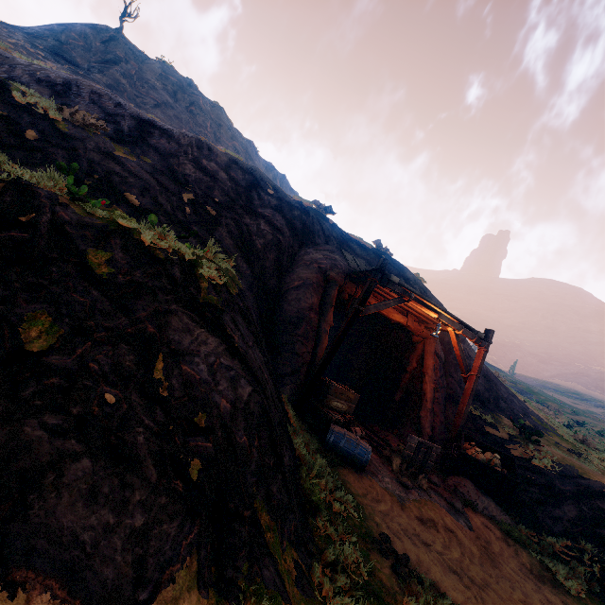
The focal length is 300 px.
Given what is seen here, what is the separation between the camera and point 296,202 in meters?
12.5

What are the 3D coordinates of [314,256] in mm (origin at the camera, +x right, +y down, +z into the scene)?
(423, -1640, 10820)

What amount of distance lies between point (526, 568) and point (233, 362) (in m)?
7.68

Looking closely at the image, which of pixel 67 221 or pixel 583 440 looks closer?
pixel 67 221

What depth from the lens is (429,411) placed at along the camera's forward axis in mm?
10516

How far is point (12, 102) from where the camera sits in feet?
24.4

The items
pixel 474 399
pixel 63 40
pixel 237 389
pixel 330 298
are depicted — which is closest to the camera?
pixel 237 389

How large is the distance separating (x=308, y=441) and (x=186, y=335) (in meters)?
3.96

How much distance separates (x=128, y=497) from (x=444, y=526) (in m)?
6.55

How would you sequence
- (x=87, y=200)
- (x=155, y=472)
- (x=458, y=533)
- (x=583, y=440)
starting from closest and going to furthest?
1. (x=155, y=472)
2. (x=87, y=200)
3. (x=458, y=533)
4. (x=583, y=440)

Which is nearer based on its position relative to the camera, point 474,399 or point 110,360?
point 110,360

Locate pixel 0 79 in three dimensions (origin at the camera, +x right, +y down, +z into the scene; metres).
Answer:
(-7.94, -5.85, 7.95)

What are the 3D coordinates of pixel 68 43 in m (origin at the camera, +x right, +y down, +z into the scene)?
(-20.07, -22.18, 25.95)

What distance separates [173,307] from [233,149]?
1425 inches

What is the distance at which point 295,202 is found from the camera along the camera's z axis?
1248 centimetres

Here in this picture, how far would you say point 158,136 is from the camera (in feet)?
38.1

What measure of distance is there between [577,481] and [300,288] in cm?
976

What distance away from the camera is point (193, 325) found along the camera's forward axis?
3822 millimetres

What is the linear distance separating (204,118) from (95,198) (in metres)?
31.6

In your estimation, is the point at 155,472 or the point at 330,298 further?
the point at 330,298

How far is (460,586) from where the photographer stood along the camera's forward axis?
447cm

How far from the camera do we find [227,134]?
34.7 m

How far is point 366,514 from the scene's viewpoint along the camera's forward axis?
5090 millimetres
